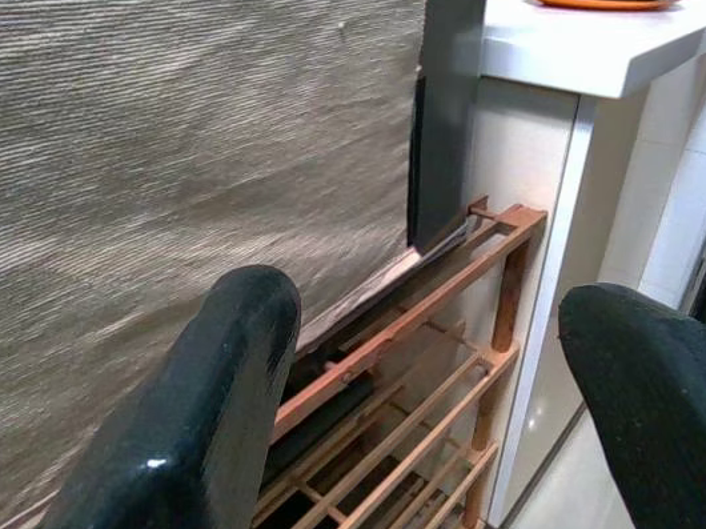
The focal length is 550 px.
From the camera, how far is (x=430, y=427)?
596 millimetres

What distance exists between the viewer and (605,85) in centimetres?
44.4

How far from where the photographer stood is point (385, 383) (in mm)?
616

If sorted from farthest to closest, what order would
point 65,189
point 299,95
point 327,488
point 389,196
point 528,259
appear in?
point 528,259
point 327,488
point 389,196
point 299,95
point 65,189

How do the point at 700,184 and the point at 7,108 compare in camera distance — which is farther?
the point at 700,184

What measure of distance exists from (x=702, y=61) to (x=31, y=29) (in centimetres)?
87.8

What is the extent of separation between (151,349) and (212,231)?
0.06 meters

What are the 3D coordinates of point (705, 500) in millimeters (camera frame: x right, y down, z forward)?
(41, 27, 62)

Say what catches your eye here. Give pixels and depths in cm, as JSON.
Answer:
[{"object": "cloth", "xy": [169, 155], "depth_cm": 22.1}]

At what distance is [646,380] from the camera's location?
0.07 m

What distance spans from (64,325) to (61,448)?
0.191 feet

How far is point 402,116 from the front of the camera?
1.085ft

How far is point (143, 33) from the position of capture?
197 mm

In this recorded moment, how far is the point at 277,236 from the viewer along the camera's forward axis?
28.3cm

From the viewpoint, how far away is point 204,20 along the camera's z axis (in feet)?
0.69

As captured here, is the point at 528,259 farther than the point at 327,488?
Yes

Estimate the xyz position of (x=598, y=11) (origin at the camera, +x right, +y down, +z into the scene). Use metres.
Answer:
(0.340, -0.351, 0.725)

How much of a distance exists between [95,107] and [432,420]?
0.51 meters
